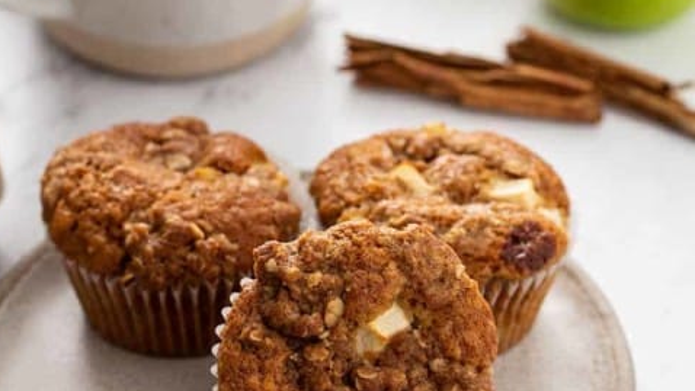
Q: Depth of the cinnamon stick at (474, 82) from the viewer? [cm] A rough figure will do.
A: Approximately 77 centimetres
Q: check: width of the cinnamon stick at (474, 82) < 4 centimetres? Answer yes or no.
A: Yes
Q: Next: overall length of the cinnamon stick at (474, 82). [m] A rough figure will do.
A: Approximately 0.08 metres
